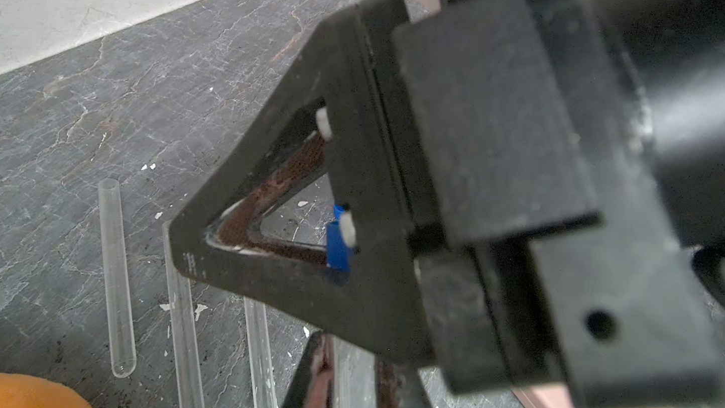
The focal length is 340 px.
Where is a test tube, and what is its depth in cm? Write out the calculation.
Pixel: (111, 214)
Opposite edges: (105, 179), (125, 377)
Size in pixels = √((125 − 105)² + (377 − 179)²) = 199 px
Actual size ≈ 15.9 cm
Distance from the camera = focal length × actual size ÷ size in pixels = 340 × 15.9 ÷ 199 = 27.2 cm
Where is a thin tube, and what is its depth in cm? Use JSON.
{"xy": [185, 312], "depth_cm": 24.8}
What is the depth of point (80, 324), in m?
0.239
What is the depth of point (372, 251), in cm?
6.7
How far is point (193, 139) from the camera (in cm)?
34.1
